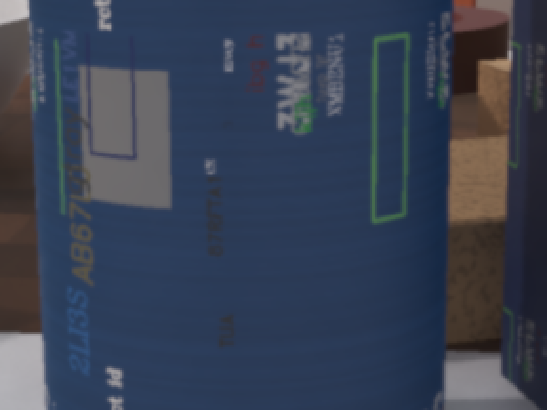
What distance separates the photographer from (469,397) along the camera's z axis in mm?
319

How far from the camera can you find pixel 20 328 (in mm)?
359

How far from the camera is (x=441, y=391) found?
0.270 m

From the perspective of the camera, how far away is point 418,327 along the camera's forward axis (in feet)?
0.846

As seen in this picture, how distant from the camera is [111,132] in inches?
9.52

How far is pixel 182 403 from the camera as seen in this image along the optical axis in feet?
0.810

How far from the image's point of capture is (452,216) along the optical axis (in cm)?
34.5

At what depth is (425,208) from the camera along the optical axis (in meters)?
0.255

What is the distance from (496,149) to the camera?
41.1cm
